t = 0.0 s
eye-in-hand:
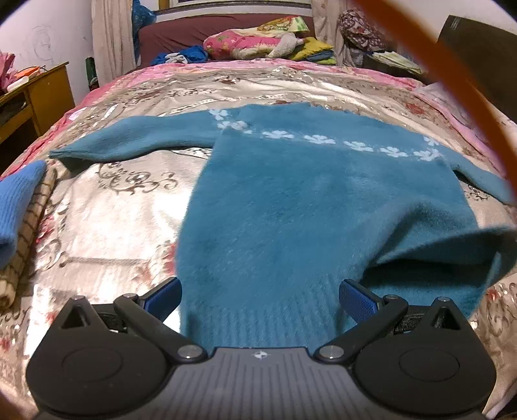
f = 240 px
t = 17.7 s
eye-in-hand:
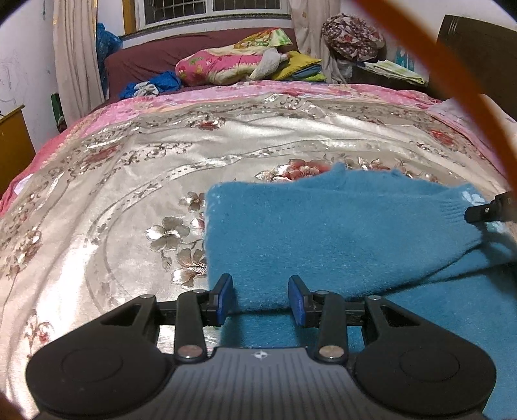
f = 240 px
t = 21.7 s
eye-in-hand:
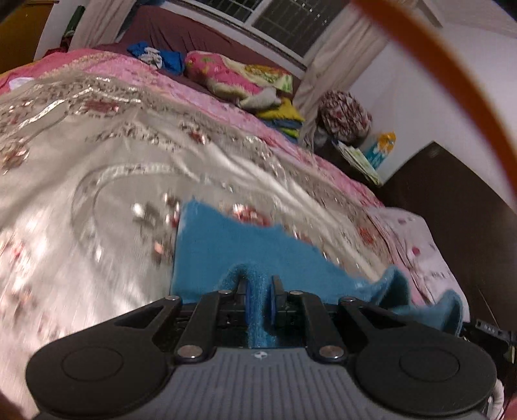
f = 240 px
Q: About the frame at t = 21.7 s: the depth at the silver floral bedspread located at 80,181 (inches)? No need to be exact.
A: 10 in
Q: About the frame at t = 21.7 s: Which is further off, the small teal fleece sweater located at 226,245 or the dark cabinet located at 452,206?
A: The dark cabinet
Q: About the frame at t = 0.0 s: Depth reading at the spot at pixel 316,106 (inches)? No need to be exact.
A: 20 in
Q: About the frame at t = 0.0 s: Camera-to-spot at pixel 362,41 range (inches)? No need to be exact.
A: 54 in
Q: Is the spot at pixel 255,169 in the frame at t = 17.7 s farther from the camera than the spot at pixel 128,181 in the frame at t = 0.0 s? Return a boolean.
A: True
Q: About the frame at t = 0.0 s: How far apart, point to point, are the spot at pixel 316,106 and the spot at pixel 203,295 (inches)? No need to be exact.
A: 19 in
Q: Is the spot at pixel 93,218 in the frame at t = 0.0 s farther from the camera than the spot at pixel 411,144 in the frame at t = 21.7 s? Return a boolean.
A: False
